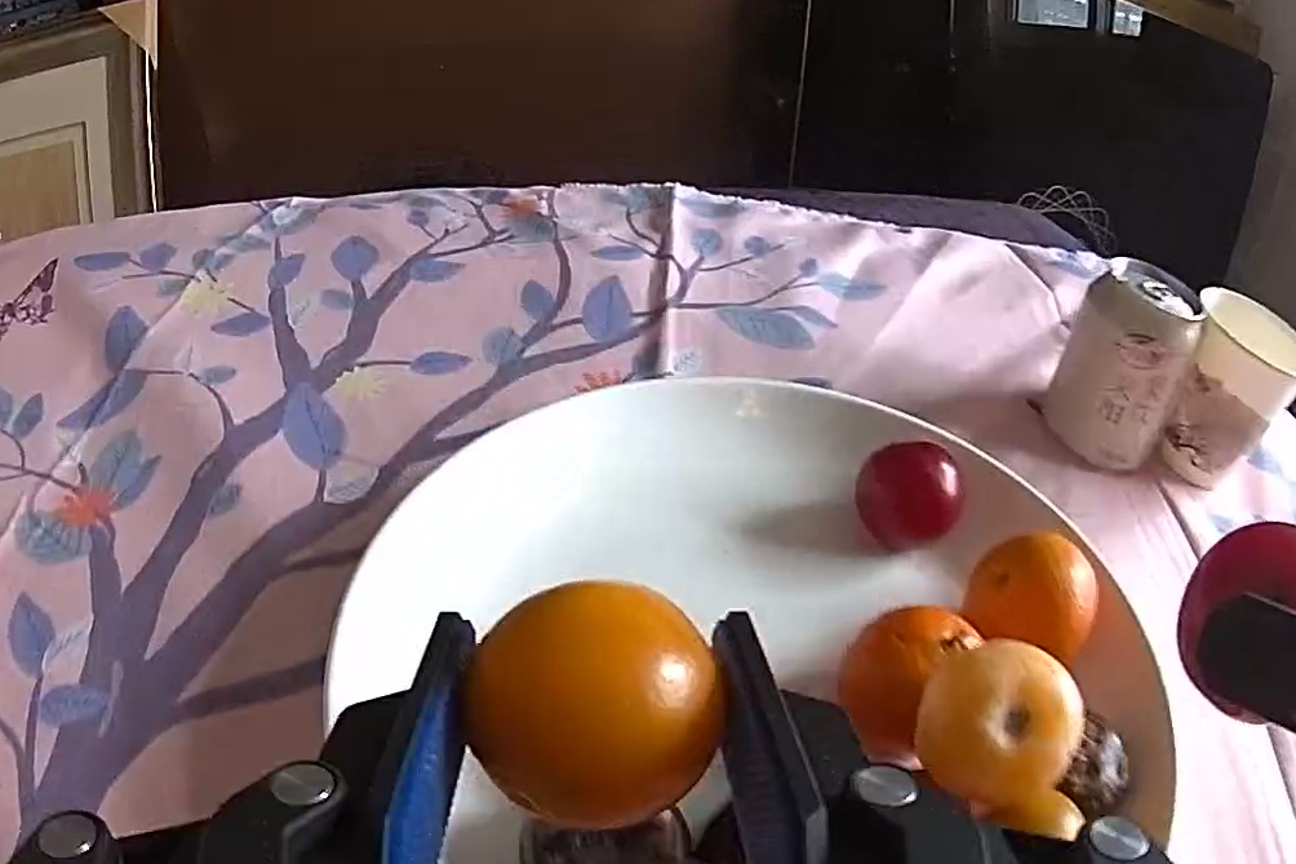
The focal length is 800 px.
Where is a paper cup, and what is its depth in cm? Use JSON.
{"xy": [1250, 368], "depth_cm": 27.3}
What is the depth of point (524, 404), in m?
0.343
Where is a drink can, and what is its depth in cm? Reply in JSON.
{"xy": [1135, 333], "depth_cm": 29.2}
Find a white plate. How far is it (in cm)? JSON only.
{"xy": [713, 491], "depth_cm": 29.3}
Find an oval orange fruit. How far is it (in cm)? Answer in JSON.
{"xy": [590, 689], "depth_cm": 10.1}
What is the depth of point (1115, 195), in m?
1.061
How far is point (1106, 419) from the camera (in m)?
0.317
